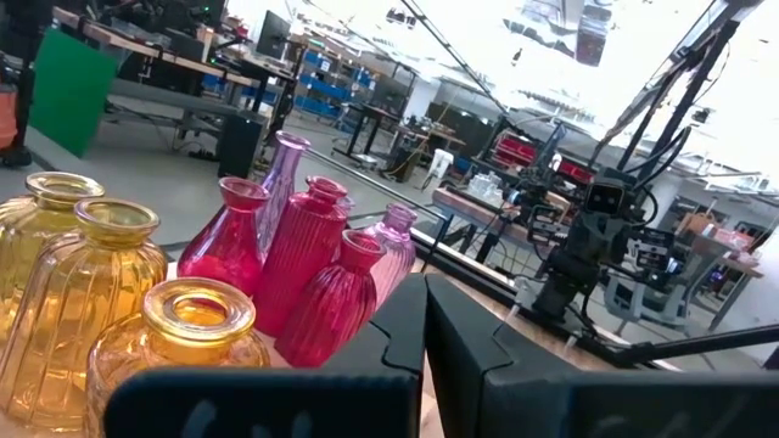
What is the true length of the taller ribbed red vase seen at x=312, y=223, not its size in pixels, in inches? I'd guess 5.3 inches.
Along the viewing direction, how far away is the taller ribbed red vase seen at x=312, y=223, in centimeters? 30.0 centimeters from the camera.
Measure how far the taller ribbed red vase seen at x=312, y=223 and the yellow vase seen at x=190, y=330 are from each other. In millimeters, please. 156 millimeters or so.
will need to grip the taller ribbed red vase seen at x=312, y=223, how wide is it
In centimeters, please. About 4.5 centimeters, judging by the image.
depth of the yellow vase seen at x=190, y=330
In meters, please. Roughly 0.151 meters.
